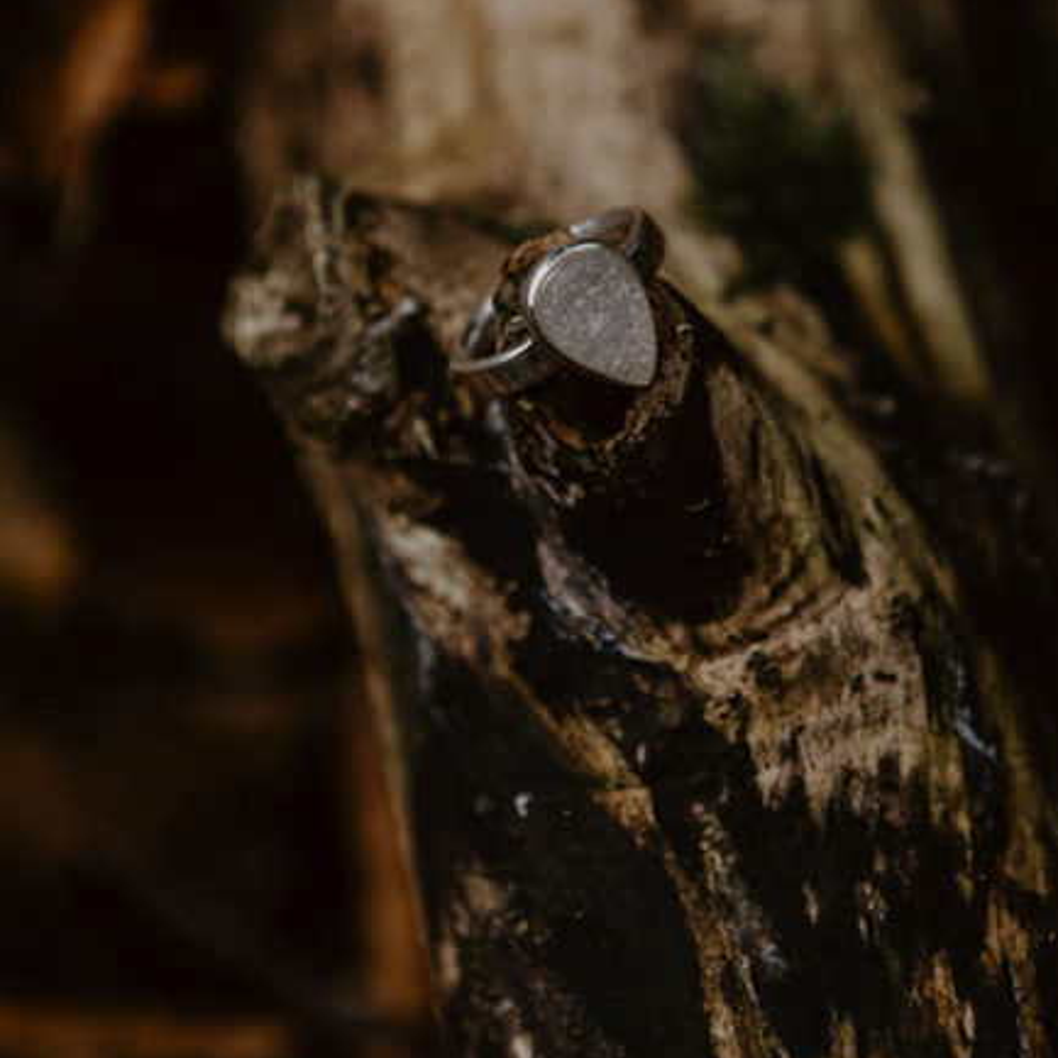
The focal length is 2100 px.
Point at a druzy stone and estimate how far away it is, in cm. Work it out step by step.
Position in the image: (594, 313)
Edges: (553, 257), (648, 384)
Span in the image = √((648 - 553)² + (384 - 257)²) = 159 px
Physical span ≈ 1.3 cm
Distance = focal length × physical span / span in the image = 2100 × 1.3 / 159 = 17.2 cm
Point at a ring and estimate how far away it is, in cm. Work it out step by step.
Position in the image: (572, 311)
Edges: (472, 384), (663, 245)
Span in the image = √((663 - 472)² + (384 - 245)²) = 236 px
Physical span ≈ 2.0 cm
Distance = focal length × physical span / span in the image = 2100 × 2.0 / 236 = 17.8 cm
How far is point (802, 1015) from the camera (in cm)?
18.9
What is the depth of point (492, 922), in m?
0.203
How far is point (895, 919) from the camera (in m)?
0.191
